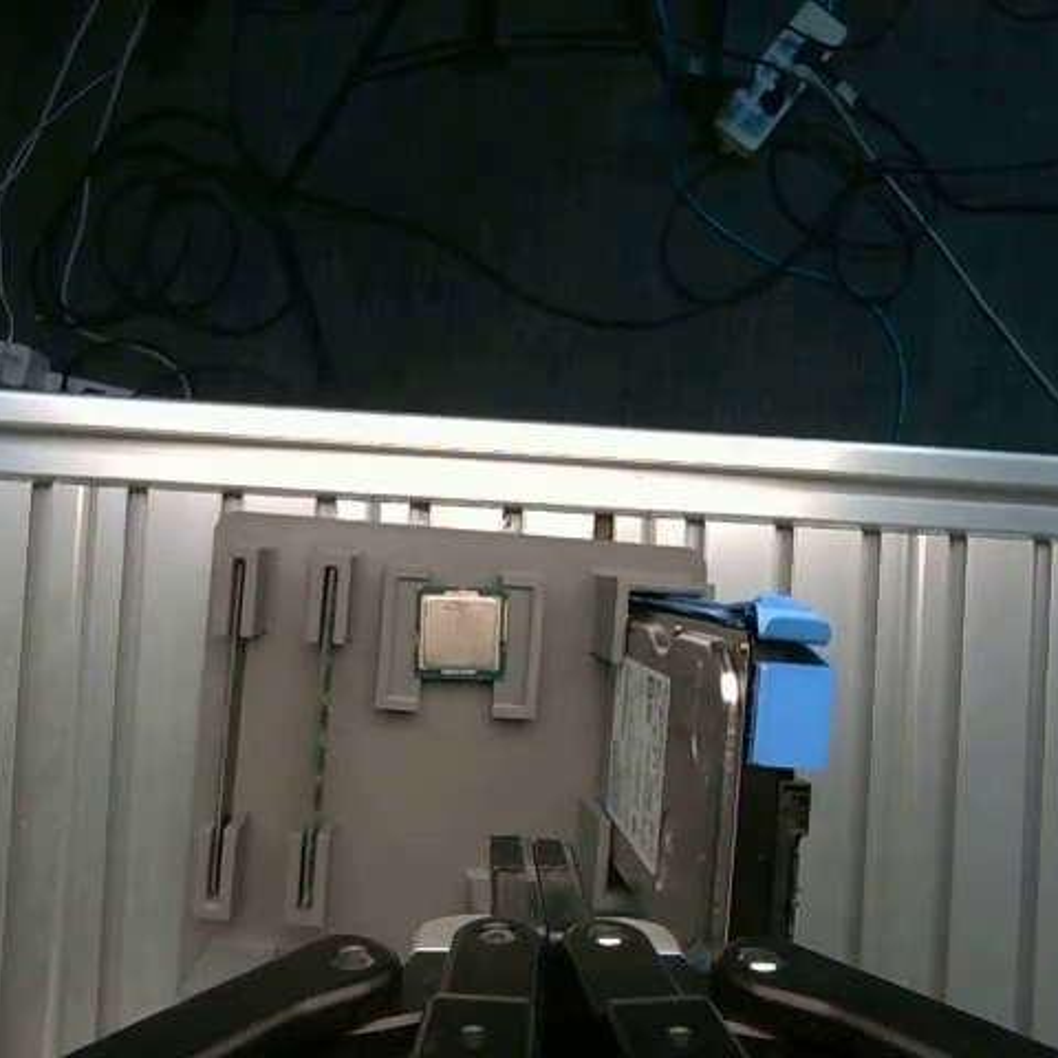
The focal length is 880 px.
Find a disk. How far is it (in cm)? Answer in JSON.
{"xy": [660, 759], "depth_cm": 27.3}
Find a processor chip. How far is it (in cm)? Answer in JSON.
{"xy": [457, 638], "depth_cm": 35.2}
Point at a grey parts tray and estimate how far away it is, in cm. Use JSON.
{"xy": [278, 750], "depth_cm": 35.9}
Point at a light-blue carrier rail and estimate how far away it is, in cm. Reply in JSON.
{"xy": [785, 688], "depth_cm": 21.6}
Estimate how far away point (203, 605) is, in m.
0.366
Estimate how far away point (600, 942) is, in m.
0.116
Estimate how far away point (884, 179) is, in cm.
124.3
